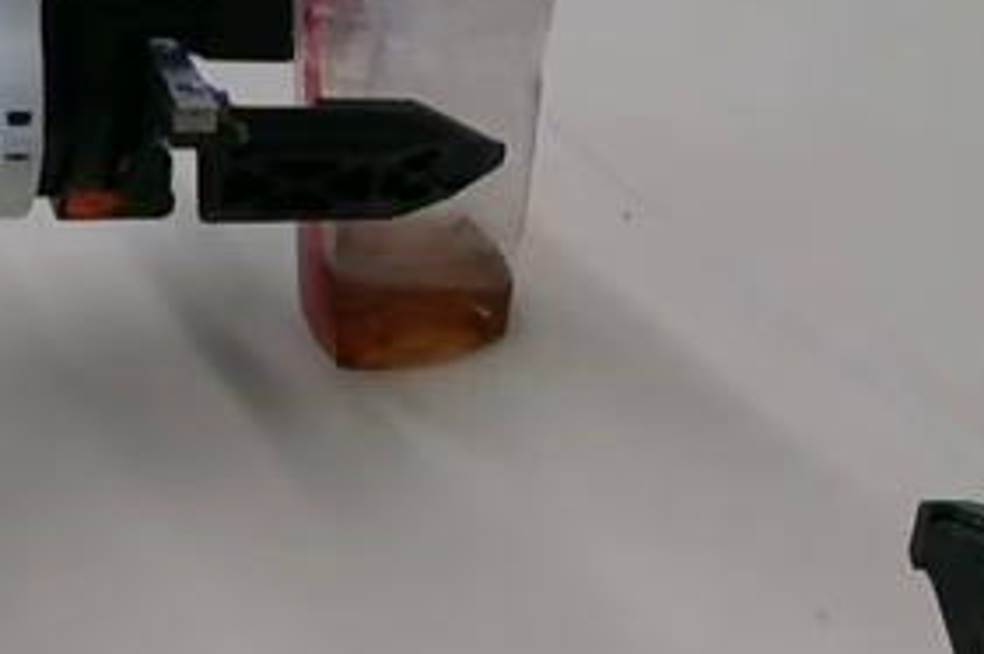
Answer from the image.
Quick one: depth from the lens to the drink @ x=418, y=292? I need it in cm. Close to 38.0 centimeters.
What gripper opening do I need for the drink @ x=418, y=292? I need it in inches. Around 2.3 inches, I'd say.
